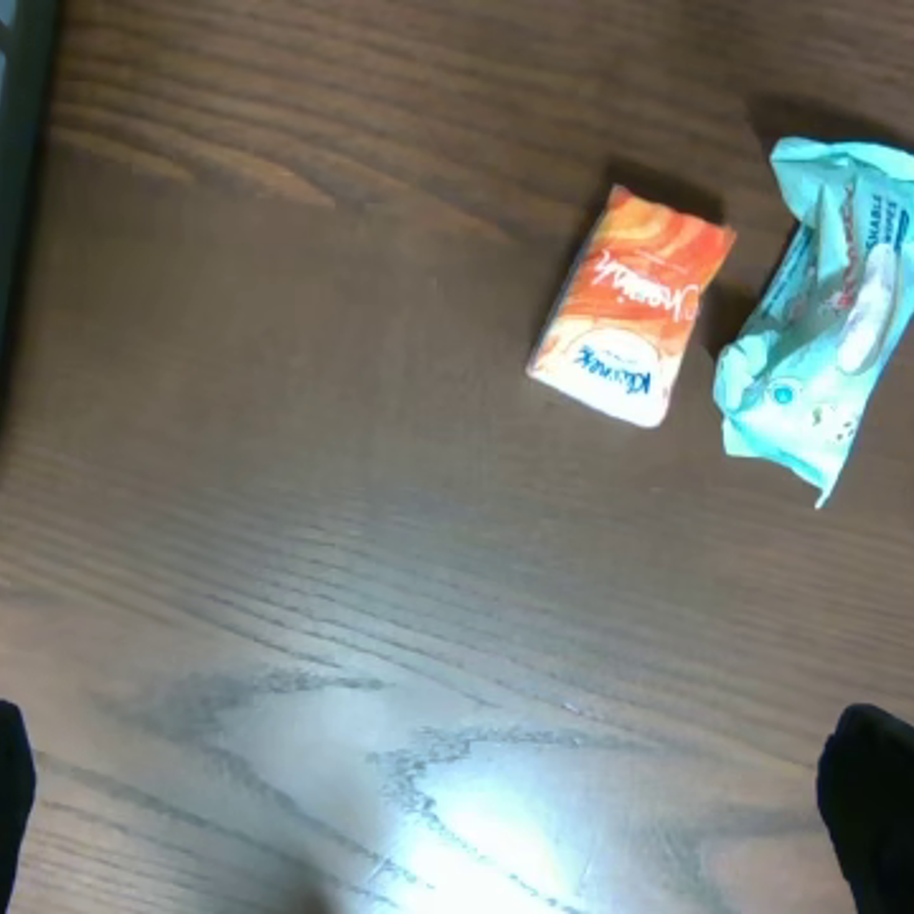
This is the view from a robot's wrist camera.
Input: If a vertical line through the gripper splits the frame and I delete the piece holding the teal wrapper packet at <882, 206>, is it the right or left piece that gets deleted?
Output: Right.
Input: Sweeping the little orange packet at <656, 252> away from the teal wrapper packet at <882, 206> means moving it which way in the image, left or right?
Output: Left.
